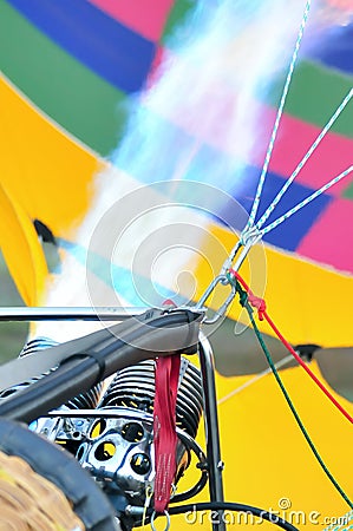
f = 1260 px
which one is more distant point (5,445) or point (141,436)
A. point (141,436)
B. point (5,445)
=> A
What's the camera's distance to the carabiner at (224,303)?
A. 3.6 ft
B. 2.5 ft
C. 5.3 ft
D. 7.8 ft
=> D
Range to point (128,437)?
A. 29.3 ft
B. 7.7 ft
C. 15.1 ft
D. 4.0 ft
=> B
